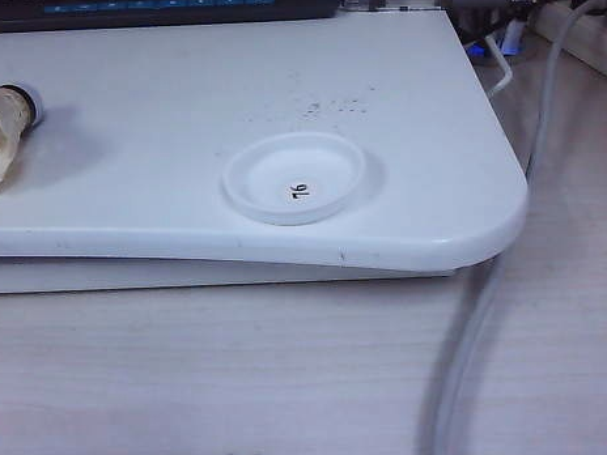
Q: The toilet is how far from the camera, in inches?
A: The camera can't see the toilet from here.
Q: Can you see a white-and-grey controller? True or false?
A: false
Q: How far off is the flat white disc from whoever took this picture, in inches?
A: About 11.3 inches from the camera.
